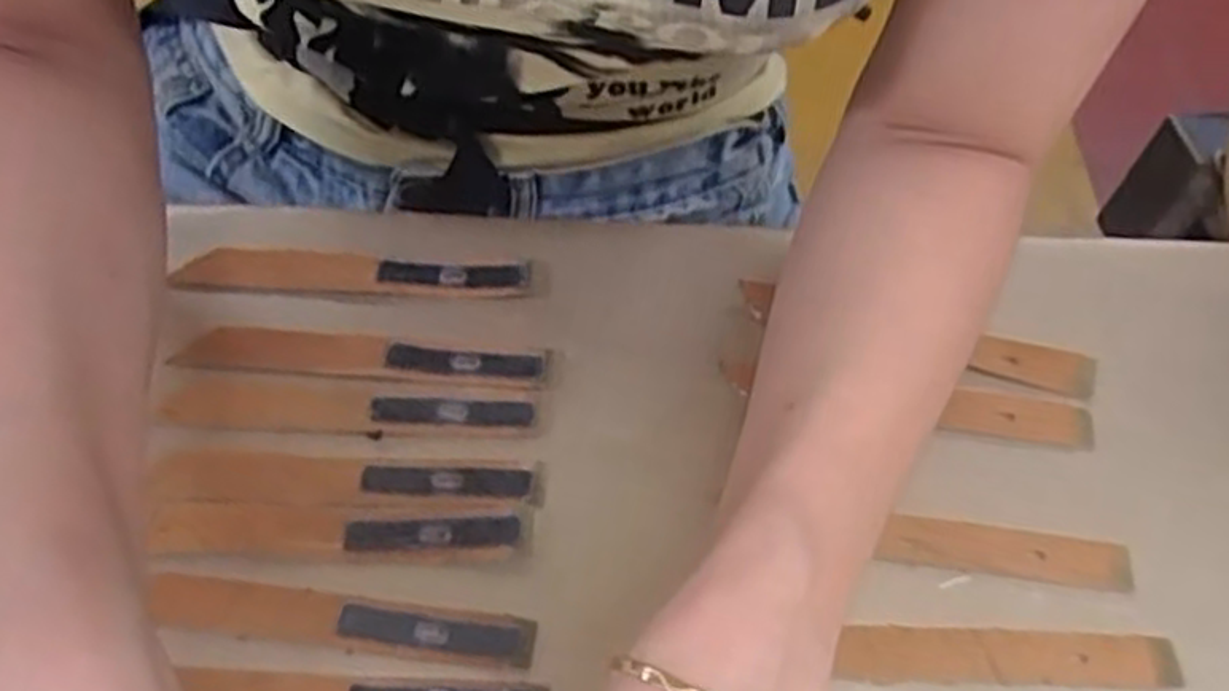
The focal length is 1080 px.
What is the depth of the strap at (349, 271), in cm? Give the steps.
Opposite edges: (180, 266), (531, 278)
Real size ≈ 12.5 cm
Size in the image = sqrt((531 - 180)^2 + (278 - 266)^2) = 351 px
Distance = focal length * real size / size in the image = 1080 * 12.5 / 351 = 38.5 cm
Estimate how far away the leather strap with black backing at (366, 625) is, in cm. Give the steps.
Opposite edges: (149, 597), (533, 647)
Real size ≈ 11.3 cm
Size in the image = sqrt((533 - 149)^2 + (647 - 597)^2) = 387 px
Distance = focal length * real size / size in the image = 1080 * 11.3 / 387 = 31.5 cm
